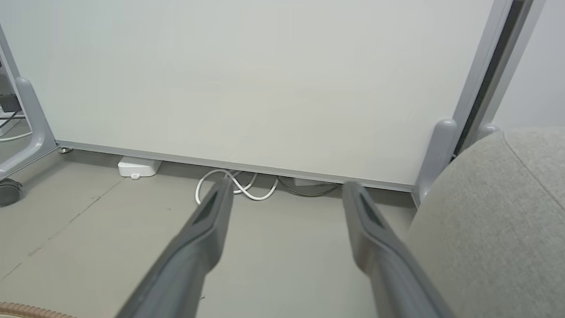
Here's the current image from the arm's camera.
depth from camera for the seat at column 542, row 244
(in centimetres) 15.8 centimetres
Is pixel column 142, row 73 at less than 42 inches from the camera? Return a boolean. true
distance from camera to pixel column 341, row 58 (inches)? 20.2 inches
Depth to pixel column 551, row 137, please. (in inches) 9.2 inches
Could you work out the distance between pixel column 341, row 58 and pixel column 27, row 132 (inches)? 42.5 inches
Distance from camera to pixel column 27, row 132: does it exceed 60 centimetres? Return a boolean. true
